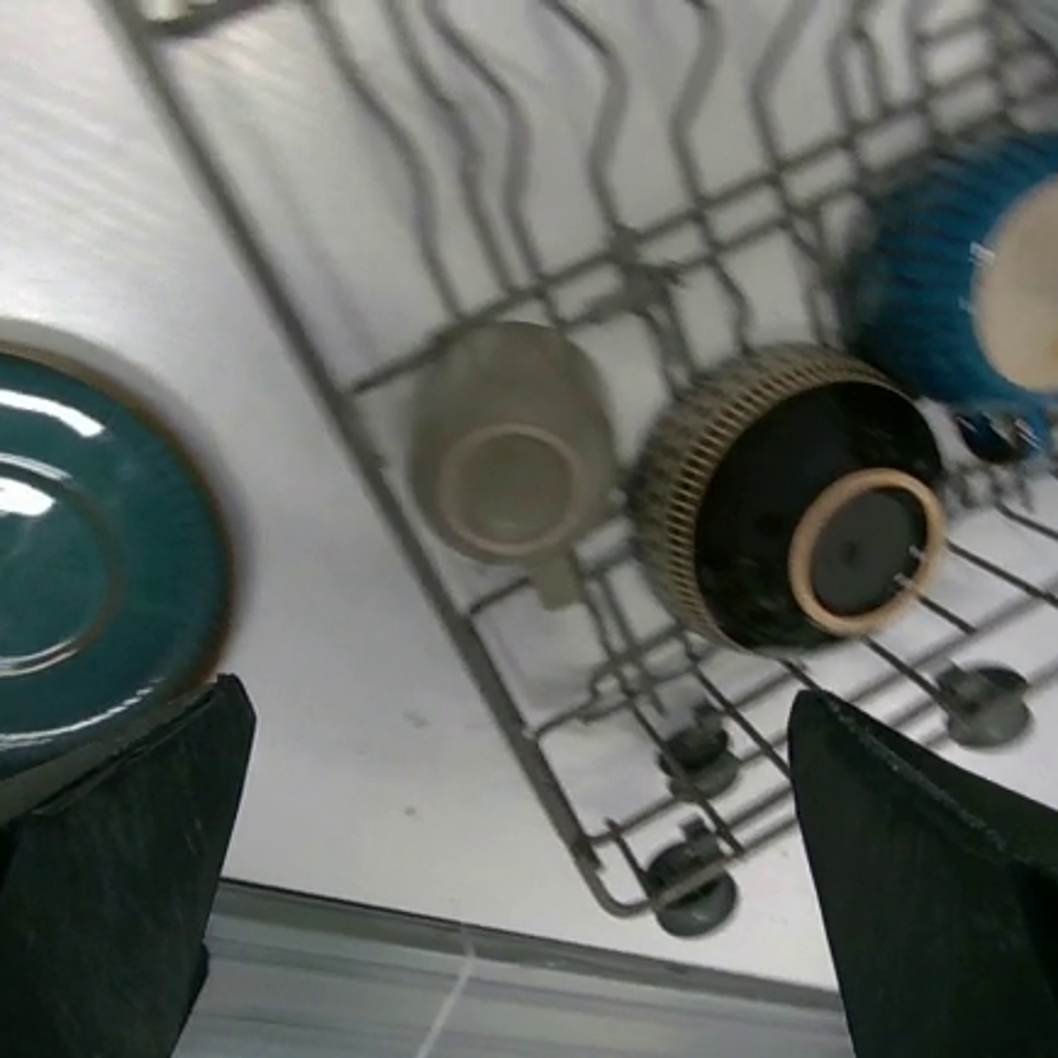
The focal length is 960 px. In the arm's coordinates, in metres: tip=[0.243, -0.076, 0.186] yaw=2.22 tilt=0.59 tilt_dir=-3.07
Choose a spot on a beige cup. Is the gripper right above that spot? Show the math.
Beige cup: at (513, 427)
Going straight down, the gripper lands at: (353, 447)
Gap right in the picture ~ 0.035 m
Gap up in the picture ~ 0.016 m
Picture right, in the arm's axes = (cos(yaw), sin(yaw)) = (cos(2.22), sin(2.22)) = (-0.605, 0.797)
Picture up, in the arm's axes = (-sin(yaw), cos(yaw)) = (-0.797, -0.605)
Move = gap right * picture right + gap up * picture up = 0.035 * (-0.605, 0.797) + 0.016 * (-0.797, -0.605) = (-0.034, 0.018) m
New position = tip + move = (0.243, -0.076) + (-0.034, 0.018) = (0.209, -0.058) m
Length of the move = sqrt((-0.034)**2 + 0.018**2) = 0.038 m
Lined up (within 0.02 m)? 0.038 >= 0.02, so no
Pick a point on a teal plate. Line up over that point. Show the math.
Teal plate: at (8, 574)
Going straight down, the gripper lands at: (353, 447)
Gap right in the picture ~ -0.104 m
Gap up in the picture ~ -0.030 m
Picture right, in the arm's axes = (cos(yaw), sin(yaw)) = (cos(2.22), sin(2.22)) = (-0.605, 0.797)
Picture up, in the arm's axes = (-sin(yaw), cos(yaw)) = (-0.797, -0.605)
Move = gap right * picture right + gap up * picture up = -0.104 * (-0.605, 0.797) + (-0.030) * (-0.797, -0.605) = (0.087, -0.065) m
New position = tip + move = (0.243, -0.076) + (0.087, -0.065) = (0.330, -0.141) m
Length of the move = sqrt(0.087**2 + (-0.065)**2) = 0.109 m
Lined up before the move (within 0.02 m)? 0.109 >= 0.02, so no
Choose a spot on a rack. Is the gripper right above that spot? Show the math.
Rack: at (647, 181)
Going straight down, the gripper lands at: (353, 447)
Gap right in the picture ~ 0.097 m
Gap up in the picture ~ 0.078 m
Picture right, in the arm's axes = (cos(yaw), sin(yaw)) = (cos(2.22), sin(2.22)) = (-0.605, 0.797)
Picture up, in the arm's axes = (-sin(yaw), cos(yaw)) = (-0.797, -0.605)
Move = gap right * picture right + gap up * picture up = 0.097 * (-0.605, 0.797) + 0.078 * (-0.797, -0.605) = (-0.121, 0.030) m
New position = tip + move = (0.243, -0.076) + (-0.121, 0.030) = (0.122, -0.046) m
Length of the move = sqrt((-0.121)**2 + 0.030**2) = 0.125 m
Lined up (within 0.02 m)? 0.125 >= 0.02, so no
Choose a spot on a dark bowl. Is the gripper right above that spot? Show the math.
Dark bowl: at (783, 493)
Going straight down, the gripper lands at: (353, 447)
Gap right in the picture ~ 0.120 m
Gap up in the picture ~ -0.009 m
Picture right, in the arm's axes = (cos(yaw), sin(yaw)) = (cos(2.22), sin(2.22)) = (-0.605, 0.797)
Picture up, in the arm's axes = (-sin(yaw), cos(yaw)) = (-0.797, -0.605)
Move = gap right * picture right + gap up * picture up = 0.120 * (-0.605, 0.797) + (-0.009) * (-0.797, -0.605) = (-0.065, 0.101) m
New position = tip + move = (0.243, -0.076) + (-0.065, 0.101) = (0.178, 0.025) m
Length of the move = sqrt((-0.065)**2 + 0.101**2) = 0.120 m
Lined up (within 0.02 m)? 0.120 >= 0.02, so no
